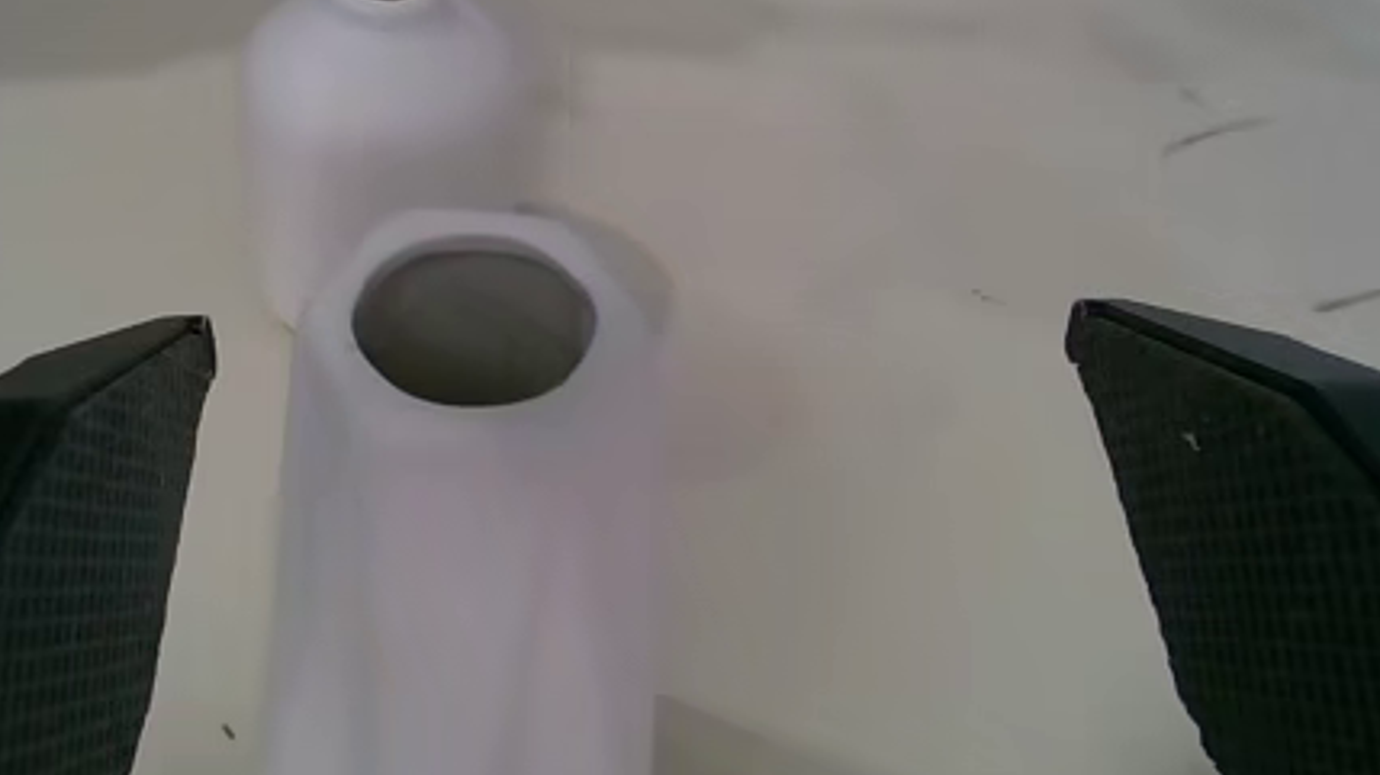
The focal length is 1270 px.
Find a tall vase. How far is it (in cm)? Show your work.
Position in the image: (387, 94)
Endpoints: (251, 181), (510, 40)
Span in the image = sqrt((510 - 251)^2 + (181 - 40)^2) = 295 px
Physical span ≈ 7.4 cm
Distance from the camera = focal length * physical span / span in the image = 1270 * 7.4 / 295 = 31.9 cm
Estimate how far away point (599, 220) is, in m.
0.384
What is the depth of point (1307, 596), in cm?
7.3
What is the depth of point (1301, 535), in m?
0.074
